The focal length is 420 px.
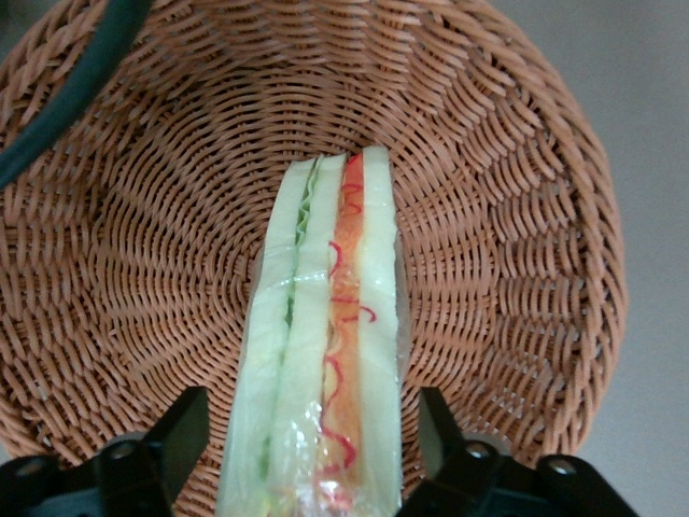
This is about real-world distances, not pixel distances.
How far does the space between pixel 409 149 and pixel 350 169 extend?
0.133 feet

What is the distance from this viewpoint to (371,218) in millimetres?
159

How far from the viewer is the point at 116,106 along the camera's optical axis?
198mm

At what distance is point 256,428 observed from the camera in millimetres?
115

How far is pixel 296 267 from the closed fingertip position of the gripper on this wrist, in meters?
0.054

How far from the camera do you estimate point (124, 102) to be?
0.198 meters

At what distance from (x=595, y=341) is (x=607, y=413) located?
3.76 inches

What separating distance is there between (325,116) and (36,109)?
0.127 m

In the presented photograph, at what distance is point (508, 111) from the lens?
0.559 ft

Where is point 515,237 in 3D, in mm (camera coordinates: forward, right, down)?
(198, 80, -13)

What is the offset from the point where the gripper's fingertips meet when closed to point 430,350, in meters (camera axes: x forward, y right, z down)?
(0.050, 0.054, -0.008)

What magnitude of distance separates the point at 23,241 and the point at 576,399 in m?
0.261

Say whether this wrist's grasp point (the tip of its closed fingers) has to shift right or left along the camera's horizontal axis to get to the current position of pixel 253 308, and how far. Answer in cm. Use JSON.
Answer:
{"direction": "left", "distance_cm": 2.0}

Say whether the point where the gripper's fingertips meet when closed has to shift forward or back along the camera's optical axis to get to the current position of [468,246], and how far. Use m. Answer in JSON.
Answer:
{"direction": "forward", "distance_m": 0.044}

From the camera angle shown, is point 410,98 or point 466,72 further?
point 410,98

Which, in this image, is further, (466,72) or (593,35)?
(593,35)

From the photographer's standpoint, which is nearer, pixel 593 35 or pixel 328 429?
pixel 328 429

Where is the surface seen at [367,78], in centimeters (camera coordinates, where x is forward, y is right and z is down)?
(20.2, 1.0, -9.0)

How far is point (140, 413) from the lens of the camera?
23.3 cm

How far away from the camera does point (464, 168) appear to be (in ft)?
0.669

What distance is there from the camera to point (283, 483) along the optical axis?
0.106 meters

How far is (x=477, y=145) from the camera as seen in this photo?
0.194 meters

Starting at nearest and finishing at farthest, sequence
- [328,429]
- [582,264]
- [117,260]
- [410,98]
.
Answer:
[328,429]
[582,264]
[410,98]
[117,260]

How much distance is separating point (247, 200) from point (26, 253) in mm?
110

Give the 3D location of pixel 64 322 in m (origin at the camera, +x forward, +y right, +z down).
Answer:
(0.218, -0.149, 0.031)

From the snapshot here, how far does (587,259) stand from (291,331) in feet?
0.399

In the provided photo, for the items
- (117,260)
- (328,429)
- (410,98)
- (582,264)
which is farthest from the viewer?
(117,260)
